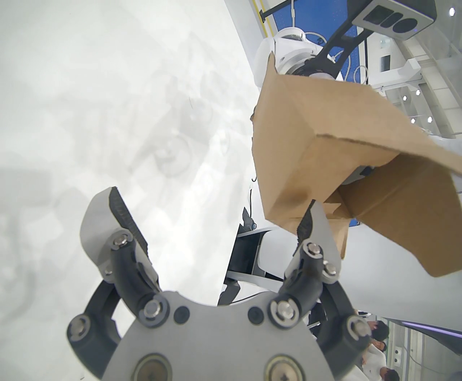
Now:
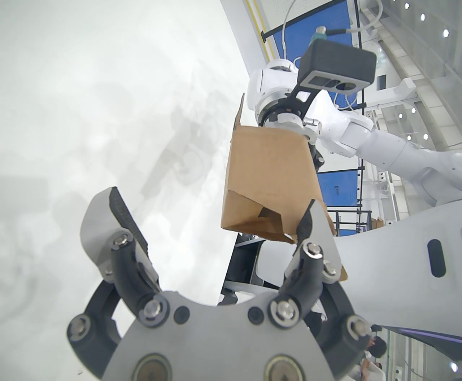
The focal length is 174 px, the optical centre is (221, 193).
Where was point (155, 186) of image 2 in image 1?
[152, 180]
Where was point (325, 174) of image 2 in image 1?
hidden
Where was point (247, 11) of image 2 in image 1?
out of view
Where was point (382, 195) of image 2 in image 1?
hidden
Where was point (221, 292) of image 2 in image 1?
[224, 282]
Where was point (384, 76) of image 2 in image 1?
[388, 57]
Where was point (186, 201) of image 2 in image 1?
[185, 194]
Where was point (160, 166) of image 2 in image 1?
[156, 159]
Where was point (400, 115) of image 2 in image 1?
[404, 98]
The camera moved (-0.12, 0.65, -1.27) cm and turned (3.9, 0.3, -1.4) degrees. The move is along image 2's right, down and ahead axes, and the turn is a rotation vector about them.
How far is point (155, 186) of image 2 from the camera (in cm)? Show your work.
Same point in image 1: (152, 180)
Lens distortion: small
Without the rotation = (152, 180) rotated by (-3.9, -0.3, 1.4) degrees = (151, 190)
Disparity in x = 151 − 155 = -4 px, too small to triangulate
Depth by eye ≈ 26.8 cm
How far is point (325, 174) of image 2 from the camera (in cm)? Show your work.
Same point in image 1: hidden, so can't triangulate
Depth by eye ≈ 366.8 cm
